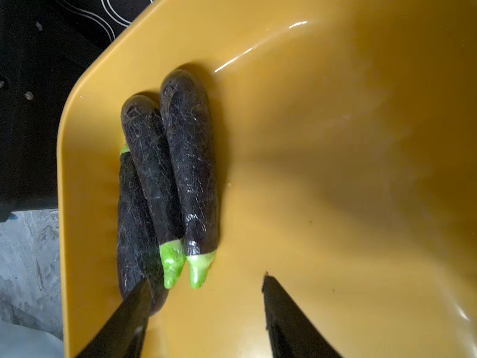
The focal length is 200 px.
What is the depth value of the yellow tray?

12.2 centimetres

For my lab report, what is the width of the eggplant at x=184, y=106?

2.8 centimetres

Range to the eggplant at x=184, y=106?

13.7 centimetres

